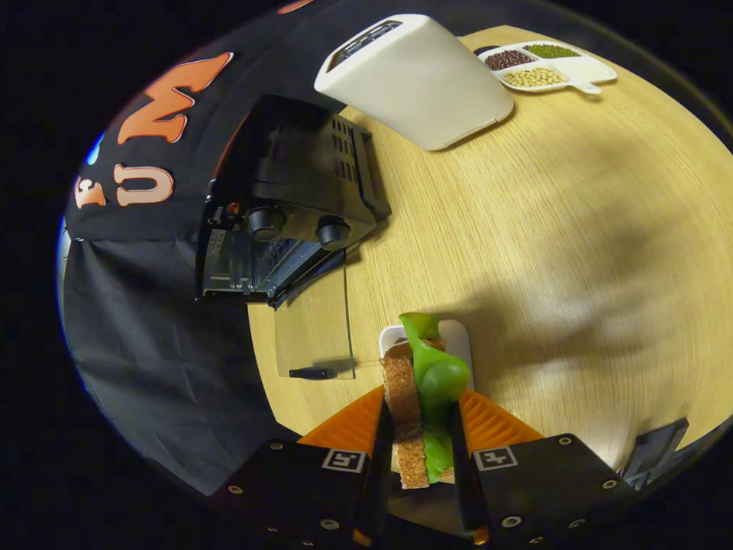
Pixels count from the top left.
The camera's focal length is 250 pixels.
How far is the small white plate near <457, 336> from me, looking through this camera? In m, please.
0.205
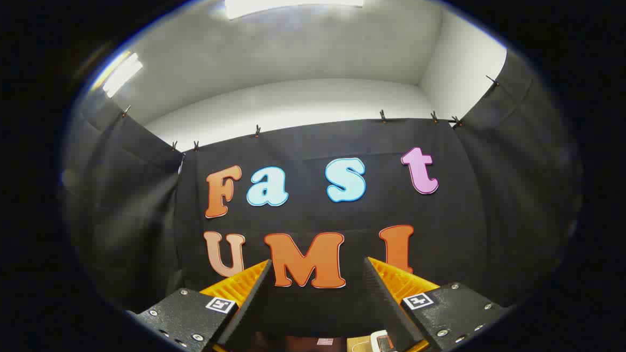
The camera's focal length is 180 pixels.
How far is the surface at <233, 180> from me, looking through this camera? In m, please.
0.932
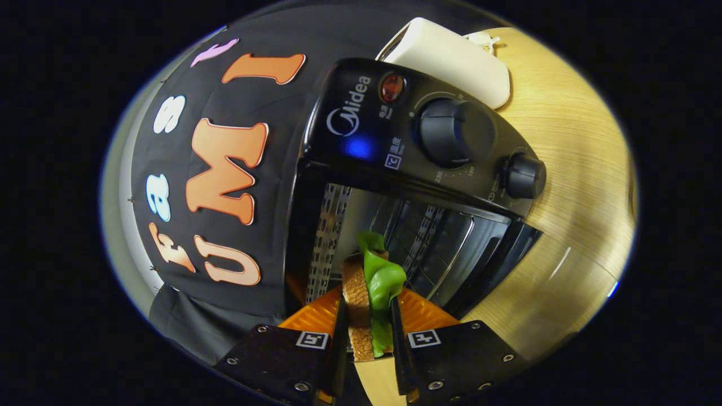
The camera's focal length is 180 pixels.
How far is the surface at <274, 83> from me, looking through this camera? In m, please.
0.361
